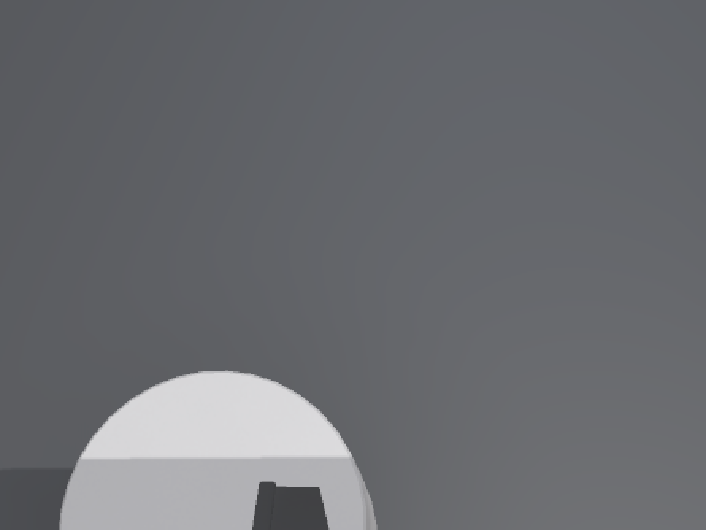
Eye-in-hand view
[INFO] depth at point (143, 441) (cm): 19
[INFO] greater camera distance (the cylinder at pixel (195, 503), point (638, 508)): point (638, 508)
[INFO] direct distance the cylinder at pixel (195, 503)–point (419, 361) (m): 0.06
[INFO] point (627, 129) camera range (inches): 9
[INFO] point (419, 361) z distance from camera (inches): 9
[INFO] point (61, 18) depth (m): 0.26
